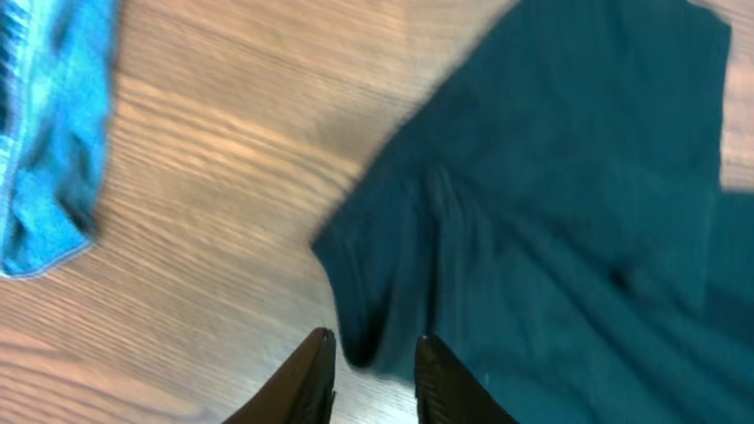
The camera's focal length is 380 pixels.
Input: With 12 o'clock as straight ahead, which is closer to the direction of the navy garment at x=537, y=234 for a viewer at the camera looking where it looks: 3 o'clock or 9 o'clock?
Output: 3 o'clock
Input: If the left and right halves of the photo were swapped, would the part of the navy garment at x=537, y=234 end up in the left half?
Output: Yes
